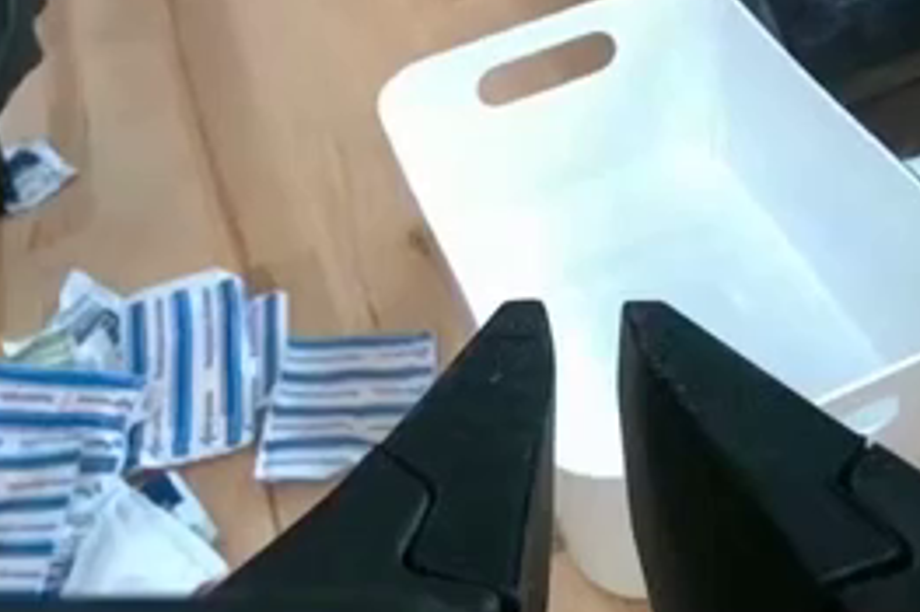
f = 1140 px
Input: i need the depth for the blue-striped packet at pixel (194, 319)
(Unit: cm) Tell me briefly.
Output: The distance between the lens and the blue-striped packet at pixel (194, 319) is 44.5 cm.
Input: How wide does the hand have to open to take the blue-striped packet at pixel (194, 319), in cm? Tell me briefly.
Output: The width of the blue-striped packet at pixel (194, 319) is 4.2 cm.
